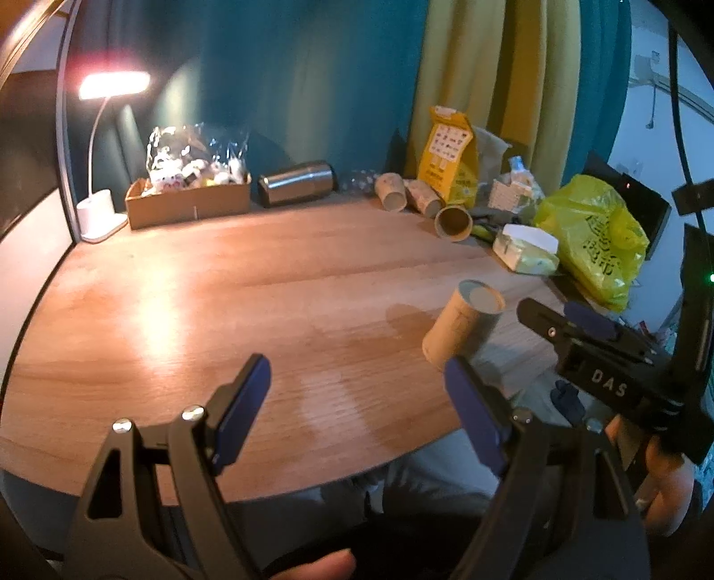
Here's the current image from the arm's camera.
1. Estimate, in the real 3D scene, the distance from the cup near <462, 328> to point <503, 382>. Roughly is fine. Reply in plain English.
Around 4 inches, point to point.
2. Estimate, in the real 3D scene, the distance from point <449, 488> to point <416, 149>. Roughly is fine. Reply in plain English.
Around 30 inches, point to point.
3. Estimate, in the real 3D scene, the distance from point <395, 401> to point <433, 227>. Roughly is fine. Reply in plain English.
Around 17 inches, point to point.
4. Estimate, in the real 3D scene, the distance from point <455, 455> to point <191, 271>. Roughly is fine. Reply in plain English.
Around 18 inches, point to point.
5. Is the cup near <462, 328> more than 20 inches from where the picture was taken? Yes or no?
no
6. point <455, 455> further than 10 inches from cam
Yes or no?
yes
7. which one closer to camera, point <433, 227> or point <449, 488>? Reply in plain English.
Point <449, 488> is in front.
